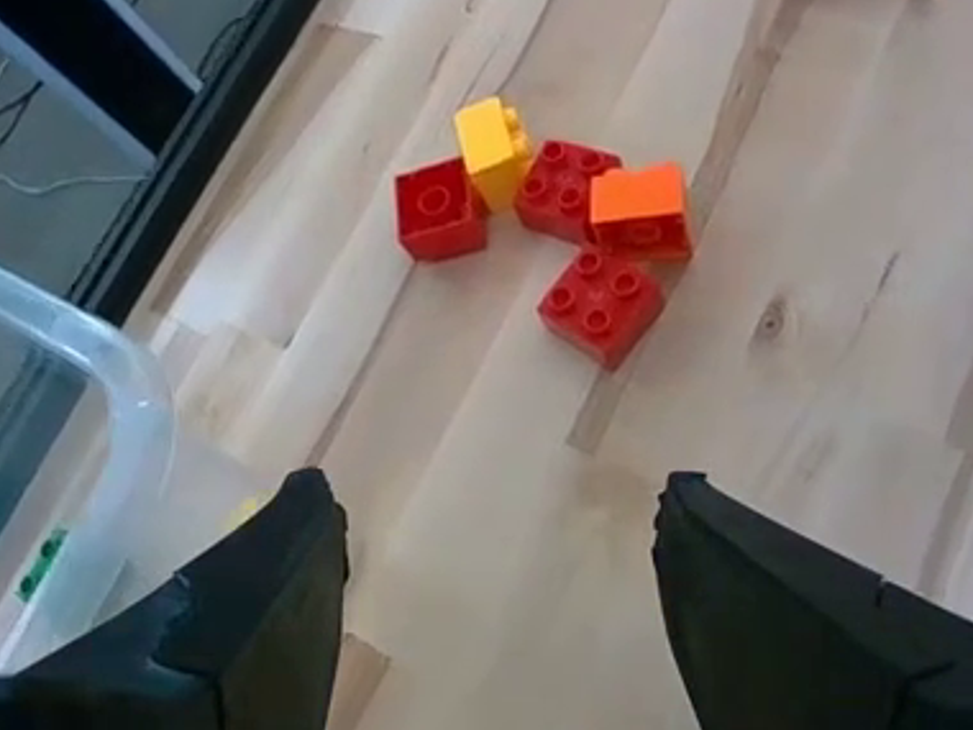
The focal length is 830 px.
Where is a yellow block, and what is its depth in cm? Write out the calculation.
Position in the image: (498, 149)
Opposite edges: (474, 103), (516, 194)
Apparent span = √((516 − 474)² + (194 − 103)²) = 100 px
Physical span ≈ 4.0 cm
Depth = focal length × physical span ÷ apparent span = 830 × 4.0 ÷ 100 = 33.2 cm
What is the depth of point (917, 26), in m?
0.305
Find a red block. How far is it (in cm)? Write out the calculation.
Position in the image: (605, 300)
Opposite edges: (562, 274), (642, 334)
Apparent span = √((642 − 562)² + (334 − 274)²) = 100 px
Physical span ≈ 3.5 cm
Depth = focal length × physical span ÷ apparent span = 830 × 3.5 ÷ 100 = 29.1 cm
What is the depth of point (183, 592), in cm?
7.1
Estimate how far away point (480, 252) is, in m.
0.343
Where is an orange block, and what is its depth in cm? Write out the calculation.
Position in the image: (638, 198)
Opposite edges: (592, 212), (687, 212)
Apparent span = 687 − 592 = 95 px
Physical span ≈ 3.2 cm
Depth = focal length × physical span ÷ apparent span = 830 × 3.2 ÷ 95 = 28.0 cm
